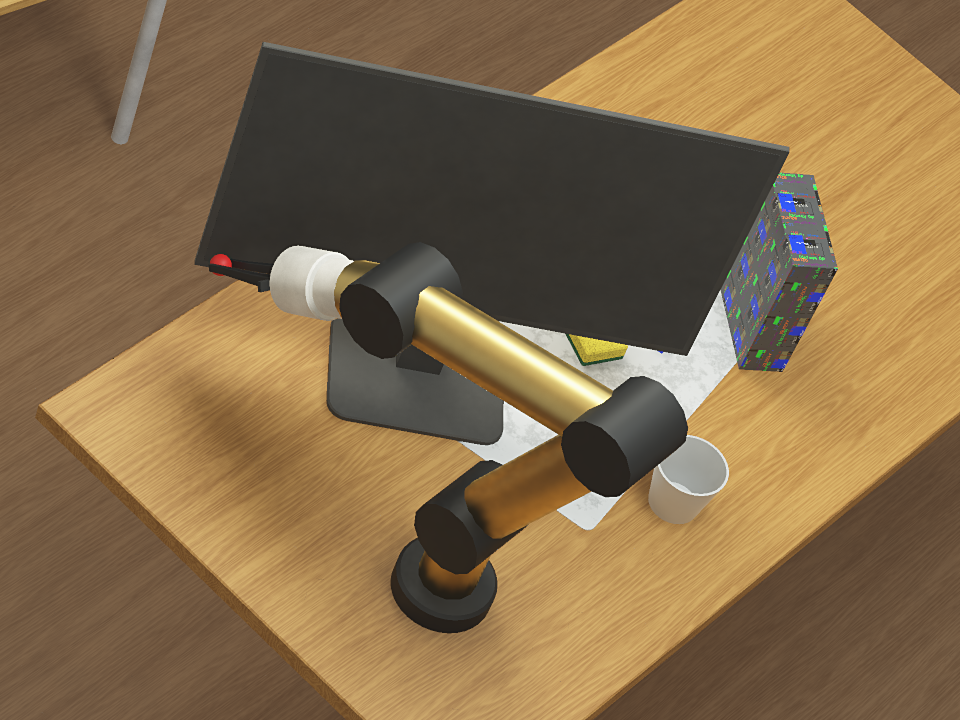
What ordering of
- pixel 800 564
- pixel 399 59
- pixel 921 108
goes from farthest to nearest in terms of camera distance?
pixel 399 59, pixel 800 564, pixel 921 108

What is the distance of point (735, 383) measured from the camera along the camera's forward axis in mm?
4219

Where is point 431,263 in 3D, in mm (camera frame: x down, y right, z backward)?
(-105, -53, -3639)

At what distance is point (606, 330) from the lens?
157.37 inches

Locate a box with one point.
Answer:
(779, 275)

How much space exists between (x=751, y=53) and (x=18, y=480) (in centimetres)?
124.7

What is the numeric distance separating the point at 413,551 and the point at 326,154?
1.563 feet

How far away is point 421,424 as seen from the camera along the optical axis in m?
4.025

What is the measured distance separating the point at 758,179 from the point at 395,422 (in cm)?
55.2

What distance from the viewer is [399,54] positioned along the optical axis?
566.4cm

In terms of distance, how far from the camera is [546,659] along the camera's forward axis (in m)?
3.871

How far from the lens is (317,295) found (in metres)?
3.703

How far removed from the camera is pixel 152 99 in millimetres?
5447

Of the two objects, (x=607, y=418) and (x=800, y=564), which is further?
(x=800, y=564)

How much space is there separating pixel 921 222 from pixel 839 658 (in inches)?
34.95

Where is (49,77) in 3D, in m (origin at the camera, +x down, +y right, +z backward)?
(-0.459, -0.699, -5.417)

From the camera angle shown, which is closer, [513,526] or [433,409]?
[513,526]

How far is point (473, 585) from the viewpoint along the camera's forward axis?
3.839m
